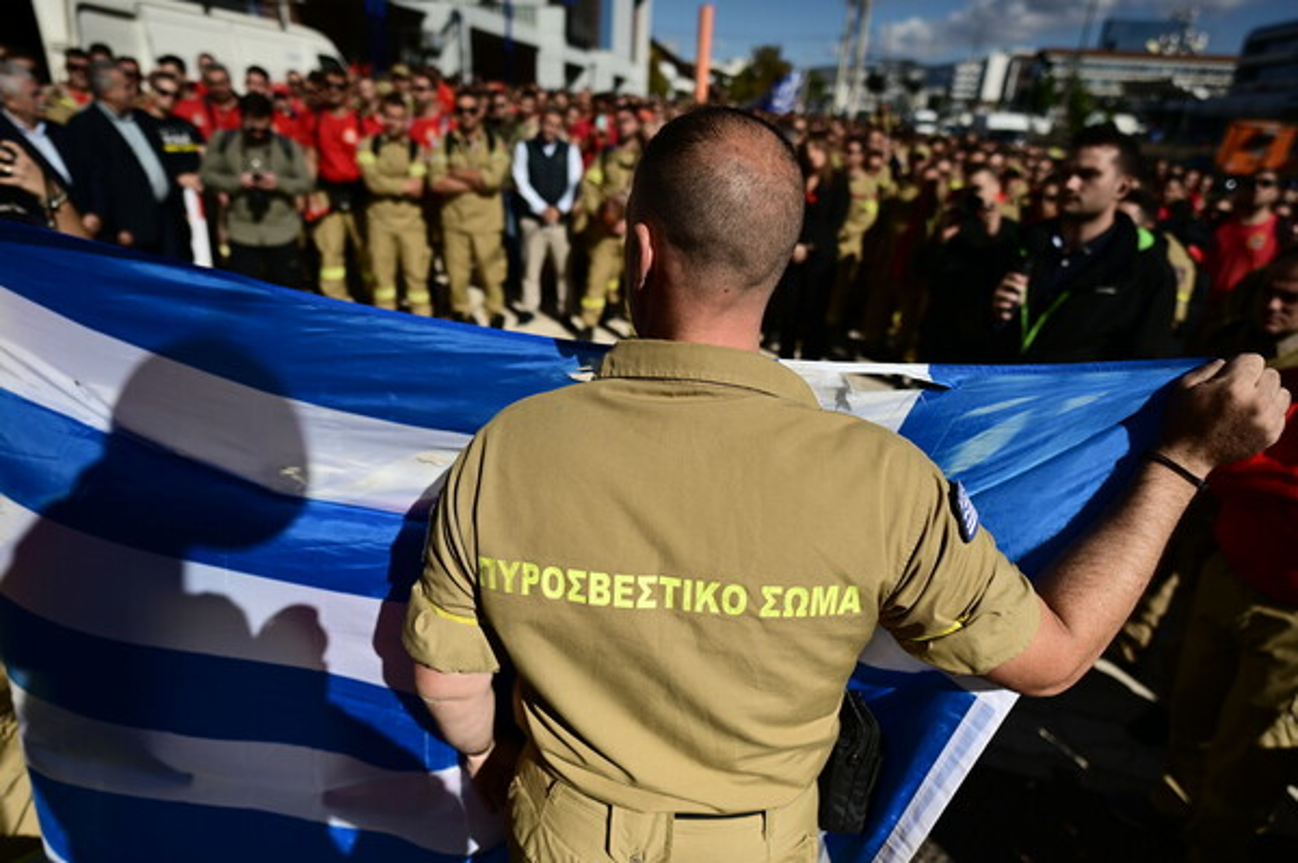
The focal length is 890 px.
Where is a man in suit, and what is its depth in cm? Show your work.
Location: (124, 171)
Edges: (91, 63), (150, 249)
Size in the image = √((150 − 91)² + (249 − 63)²) = 195 px
Actual size ≈ 105.4 cm
Distance = focal length × actual size / size in the image = 890 × 105.4 / 195 = 481.1 cm
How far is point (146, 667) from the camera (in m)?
2.241
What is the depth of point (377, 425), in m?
2.165
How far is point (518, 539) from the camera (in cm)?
165.9
